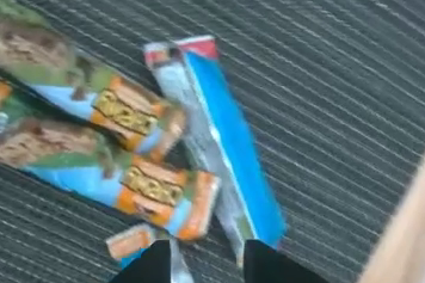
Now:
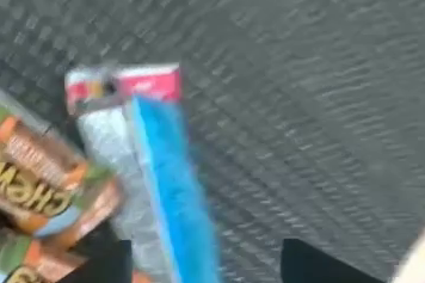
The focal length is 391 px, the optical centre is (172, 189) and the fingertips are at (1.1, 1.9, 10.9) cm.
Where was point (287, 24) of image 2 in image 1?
out of view
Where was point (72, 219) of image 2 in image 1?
[158, 139]
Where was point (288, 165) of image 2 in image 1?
[306, 94]
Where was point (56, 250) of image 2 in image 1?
[151, 160]
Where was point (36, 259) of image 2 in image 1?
[139, 162]
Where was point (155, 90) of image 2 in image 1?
[201, 51]
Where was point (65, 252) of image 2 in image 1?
[157, 162]
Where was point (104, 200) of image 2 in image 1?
[178, 124]
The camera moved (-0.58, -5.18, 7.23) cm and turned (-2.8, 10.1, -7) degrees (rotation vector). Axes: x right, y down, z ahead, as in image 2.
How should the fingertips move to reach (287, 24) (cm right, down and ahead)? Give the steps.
Match in image 1: out of view, so can't triangulate
Depth ≈ 16.1 cm
Right of the camera = (x - centre x) * depth / focal length = (287 - 172) * 16.1 / 391 = 4.7 cm
Down from the camera = (y - centre y) * depth / focal length = (24 - 189) * 16.1 / 391 = -6.8 cm
From the fingertips = (right, down, depth) - fingertips = (4.7, -6.8, 16.1) - (1.1, 1.9, 10.9) = (3.6, -8.7, 5.2) cm
Between the fingers? no
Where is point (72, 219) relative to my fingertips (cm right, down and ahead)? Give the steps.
Match in image 1: (158, 139)
Lens distortion: small
With the camera's turn undone = (158, 139) rotated by (2.8, -10.1, 7) degrees = (95, 113)
Shift in y = 113 - 219 = -106 px
Pixels from centre = 113 - 189 = -76 px
Depth = (focal length * move down - pixels from centre * move ahead) / shift = (391 * (-5.18) - (-76) * 7.23) / (-106) = (-2025.38 - (-549.48)) / (-106) = -1475.9 / (-106) = 13.9 cm
Right of the camera = (x - centre x) * depth / focal length = (72 - 172) * 13.9 / 391 = -3.6 cm
Down from the camera = (y - centre y) * depth / focal length = (219 - 189) * 13.9 / 391 = 1.1 cm
From the fingertips = (right, down, depth) - fingertips = (-3.6, 1.1, 13.9) - (1.1, 1.9, 10.9) = (-4.7, -0.8, 3.0) cm
Between the fingers? no
